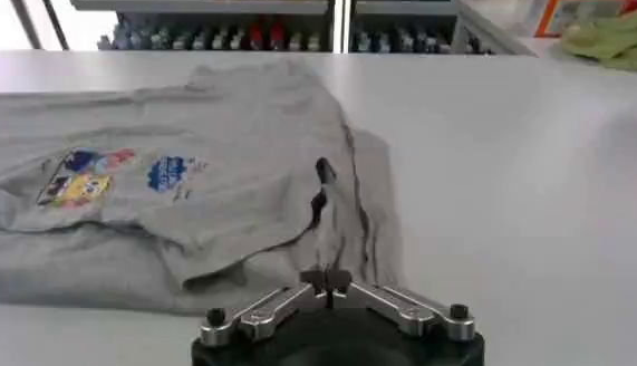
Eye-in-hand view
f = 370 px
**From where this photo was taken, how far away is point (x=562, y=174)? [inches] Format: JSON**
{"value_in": 14.9}

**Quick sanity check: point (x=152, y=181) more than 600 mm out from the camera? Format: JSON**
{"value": false}

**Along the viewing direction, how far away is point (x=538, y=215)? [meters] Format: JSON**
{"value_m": 0.328}

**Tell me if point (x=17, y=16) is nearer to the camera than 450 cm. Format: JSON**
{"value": true}

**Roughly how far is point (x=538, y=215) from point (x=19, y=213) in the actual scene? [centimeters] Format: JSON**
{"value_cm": 45.2}

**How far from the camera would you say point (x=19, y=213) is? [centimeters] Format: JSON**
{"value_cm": 31.0}

